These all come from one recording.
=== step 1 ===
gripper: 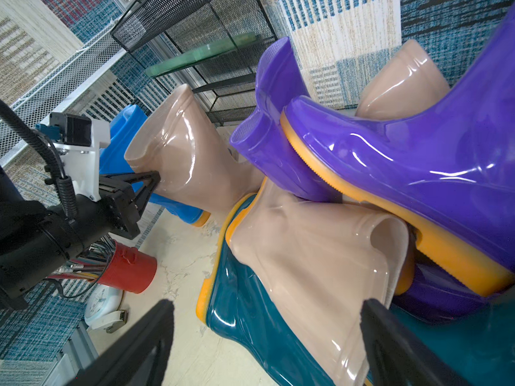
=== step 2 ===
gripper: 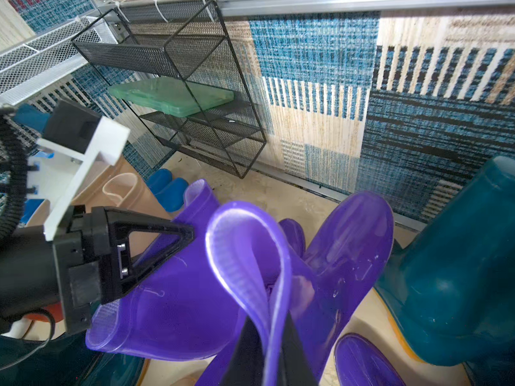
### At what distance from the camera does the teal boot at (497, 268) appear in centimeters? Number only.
20.7

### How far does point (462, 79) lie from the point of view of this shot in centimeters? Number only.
26.2

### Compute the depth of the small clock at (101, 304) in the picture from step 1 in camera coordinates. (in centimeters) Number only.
58.1

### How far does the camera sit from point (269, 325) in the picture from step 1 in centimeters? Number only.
32.2

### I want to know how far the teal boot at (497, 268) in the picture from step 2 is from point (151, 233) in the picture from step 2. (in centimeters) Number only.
35.6

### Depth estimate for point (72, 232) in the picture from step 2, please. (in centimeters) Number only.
15.8

